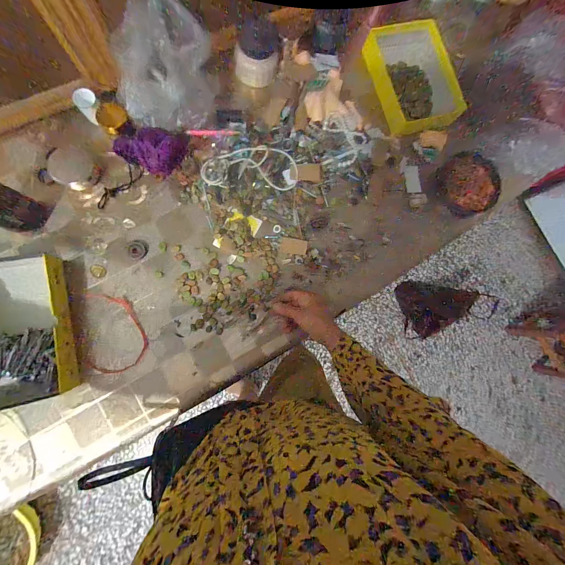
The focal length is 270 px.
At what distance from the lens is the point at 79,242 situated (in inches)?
18.96

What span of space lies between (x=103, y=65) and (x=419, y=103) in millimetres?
625

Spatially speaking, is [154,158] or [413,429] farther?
[154,158]

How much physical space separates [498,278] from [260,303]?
1.490m

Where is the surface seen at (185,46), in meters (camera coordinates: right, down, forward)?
(-0.149, -0.365, 0.413)

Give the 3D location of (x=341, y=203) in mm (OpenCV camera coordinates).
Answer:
(121, -164, 553)

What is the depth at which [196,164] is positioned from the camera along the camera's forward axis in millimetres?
510

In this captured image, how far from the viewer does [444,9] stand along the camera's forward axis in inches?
24.53

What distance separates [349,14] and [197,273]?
62.1cm

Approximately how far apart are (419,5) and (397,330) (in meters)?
1.148

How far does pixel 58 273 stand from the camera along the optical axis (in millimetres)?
443

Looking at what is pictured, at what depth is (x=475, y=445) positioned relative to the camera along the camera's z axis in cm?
23.2

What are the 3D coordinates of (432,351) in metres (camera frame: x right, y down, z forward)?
(0.743, 0.345, 1.327)

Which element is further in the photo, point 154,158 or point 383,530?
point 154,158

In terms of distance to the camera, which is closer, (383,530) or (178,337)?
(383,530)

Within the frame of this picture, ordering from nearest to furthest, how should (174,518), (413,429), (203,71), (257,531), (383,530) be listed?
(383,530)
(257,531)
(174,518)
(413,429)
(203,71)

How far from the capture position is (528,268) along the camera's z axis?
1.412m

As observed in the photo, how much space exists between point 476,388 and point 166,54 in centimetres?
174.0

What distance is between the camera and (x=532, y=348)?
4.645 ft

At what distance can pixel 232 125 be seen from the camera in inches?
20.98

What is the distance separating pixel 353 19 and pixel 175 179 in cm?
51.4

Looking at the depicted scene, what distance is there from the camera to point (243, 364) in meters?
0.499

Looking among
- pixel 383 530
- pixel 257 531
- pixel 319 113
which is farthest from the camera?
pixel 319 113
